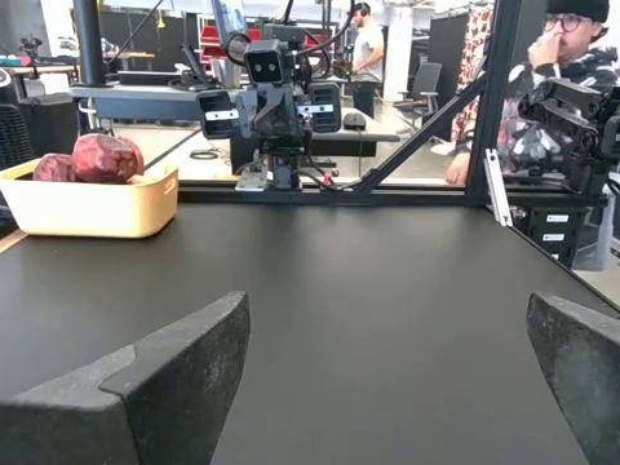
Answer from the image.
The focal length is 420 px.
**What's the depth to pixel 286,299?**
462 mm

**Give me the difference in range between pixel 47,70 and pixel 323,283, the first being farther.**
3209 mm

**Could you work out the distance between pixel 47,70 and pixel 426,367?**
4300 mm

**Give the depth of pixel 472,147 relative to the camera.**
752 mm

**Need depth of pixel 26,274 from the camera.**
501 mm

**Does pixel 60,200 lie farther from the camera than pixel 426,367? True or false?**
true

**Compute the norm of the vector from pixel 286,299 to pixel 472,147.**
493 mm

